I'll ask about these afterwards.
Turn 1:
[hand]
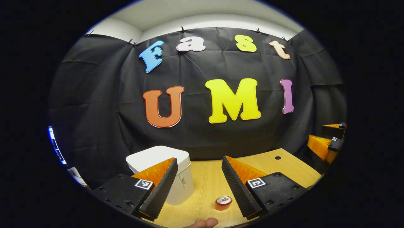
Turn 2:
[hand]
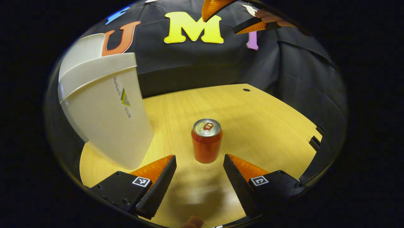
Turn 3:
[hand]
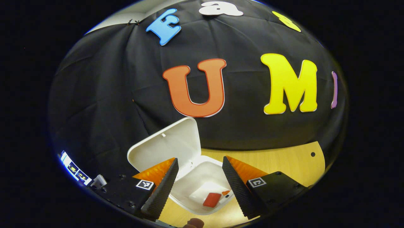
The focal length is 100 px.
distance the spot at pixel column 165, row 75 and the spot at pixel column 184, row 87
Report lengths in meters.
0.142
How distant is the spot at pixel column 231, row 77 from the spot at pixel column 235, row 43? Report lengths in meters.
0.196
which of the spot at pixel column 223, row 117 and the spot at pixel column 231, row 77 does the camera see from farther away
spot at pixel column 223, row 117
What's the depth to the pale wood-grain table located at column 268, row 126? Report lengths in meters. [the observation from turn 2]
0.325
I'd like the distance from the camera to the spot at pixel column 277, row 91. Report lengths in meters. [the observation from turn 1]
0.557
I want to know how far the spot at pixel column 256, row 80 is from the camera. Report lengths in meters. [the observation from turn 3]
0.365
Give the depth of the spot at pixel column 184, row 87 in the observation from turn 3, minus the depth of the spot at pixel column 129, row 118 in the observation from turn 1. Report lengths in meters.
-0.158
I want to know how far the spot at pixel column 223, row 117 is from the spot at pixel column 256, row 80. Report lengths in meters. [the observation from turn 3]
0.255
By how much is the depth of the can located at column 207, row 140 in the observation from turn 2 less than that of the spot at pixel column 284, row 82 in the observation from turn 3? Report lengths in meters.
0.151
